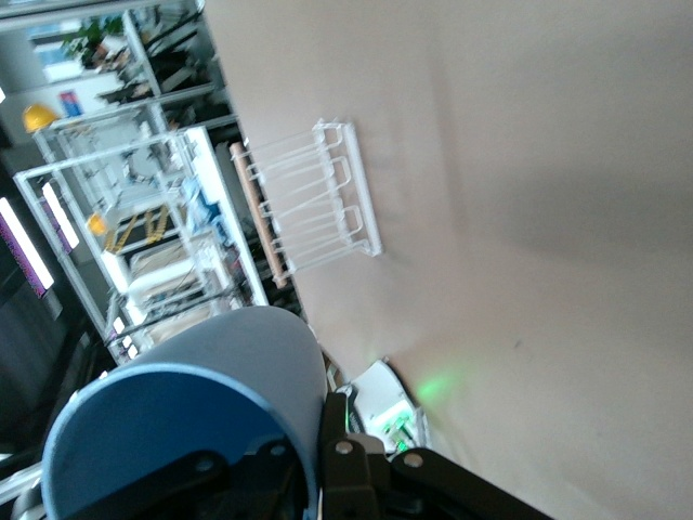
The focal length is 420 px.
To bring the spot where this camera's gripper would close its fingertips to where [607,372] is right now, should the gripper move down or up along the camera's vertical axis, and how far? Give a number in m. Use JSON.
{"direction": "down", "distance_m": 0.044}

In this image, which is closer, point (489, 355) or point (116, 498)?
point (116, 498)

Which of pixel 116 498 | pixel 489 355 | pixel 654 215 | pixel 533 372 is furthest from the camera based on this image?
pixel 489 355

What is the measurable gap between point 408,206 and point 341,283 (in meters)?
0.460

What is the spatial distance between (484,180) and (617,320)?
184mm

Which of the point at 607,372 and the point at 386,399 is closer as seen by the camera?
the point at 607,372

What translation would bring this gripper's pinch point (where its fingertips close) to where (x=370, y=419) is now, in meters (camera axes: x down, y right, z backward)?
(0.264, 0.055, -0.692)

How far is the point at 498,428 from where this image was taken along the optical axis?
2.020 feet

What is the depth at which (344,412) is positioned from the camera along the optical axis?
142mm

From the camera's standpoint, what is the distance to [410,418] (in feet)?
2.874

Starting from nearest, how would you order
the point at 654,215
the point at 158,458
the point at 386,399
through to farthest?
1. the point at 158,458
2. the point at 654,215
3. the point at 386,399

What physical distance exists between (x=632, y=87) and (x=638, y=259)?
0.128 metres

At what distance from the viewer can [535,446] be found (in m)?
0.546

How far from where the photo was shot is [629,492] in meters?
0.426

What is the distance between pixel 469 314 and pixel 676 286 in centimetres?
28.3

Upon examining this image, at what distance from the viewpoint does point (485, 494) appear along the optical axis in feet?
0.313

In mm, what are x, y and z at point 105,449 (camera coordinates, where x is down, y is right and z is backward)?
(62, -80, -137)

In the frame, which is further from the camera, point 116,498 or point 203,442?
point 203,442

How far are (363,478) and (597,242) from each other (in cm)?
33.0

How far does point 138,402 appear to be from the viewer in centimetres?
14.9

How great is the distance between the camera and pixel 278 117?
983 mm

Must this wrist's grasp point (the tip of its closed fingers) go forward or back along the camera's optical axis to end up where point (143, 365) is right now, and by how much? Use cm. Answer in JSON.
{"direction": "back", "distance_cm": 5.2}

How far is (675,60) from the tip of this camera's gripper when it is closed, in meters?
0.292

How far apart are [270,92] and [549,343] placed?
32.08 inches

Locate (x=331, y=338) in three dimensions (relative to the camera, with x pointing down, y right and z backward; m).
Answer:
(0.243, -0.055, -1.328)

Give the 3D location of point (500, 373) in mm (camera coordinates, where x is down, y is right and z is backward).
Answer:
(148, 202, -556)

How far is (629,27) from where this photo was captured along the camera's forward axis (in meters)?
0.269
